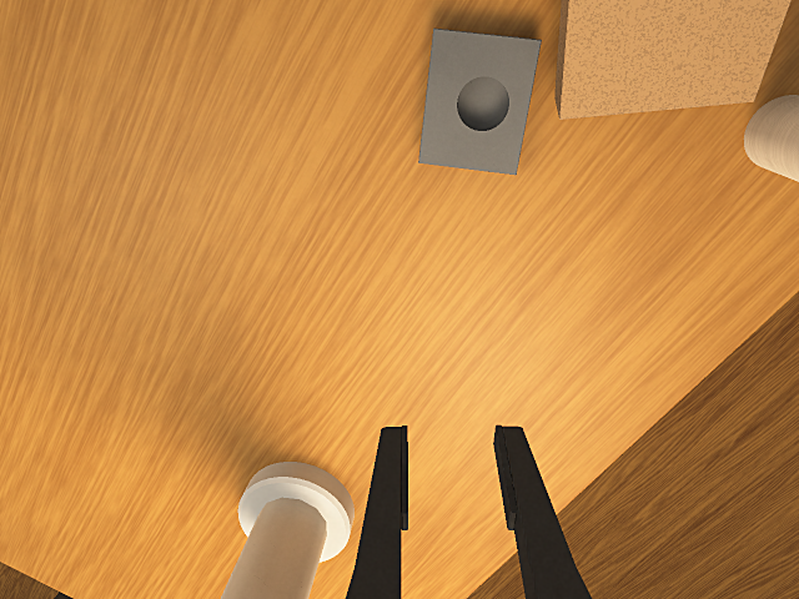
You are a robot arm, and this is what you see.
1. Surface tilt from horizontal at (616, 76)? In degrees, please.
26°.
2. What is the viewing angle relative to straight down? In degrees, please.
25°.
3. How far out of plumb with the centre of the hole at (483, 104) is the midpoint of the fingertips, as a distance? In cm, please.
6.0 centimeters.
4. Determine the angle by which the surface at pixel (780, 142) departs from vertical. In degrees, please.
0°.
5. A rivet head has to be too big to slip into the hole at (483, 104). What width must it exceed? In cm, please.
2.8 centimeters.
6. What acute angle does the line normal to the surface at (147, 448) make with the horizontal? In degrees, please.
90°.
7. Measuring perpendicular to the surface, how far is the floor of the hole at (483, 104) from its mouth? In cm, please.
1.1 centimeters.
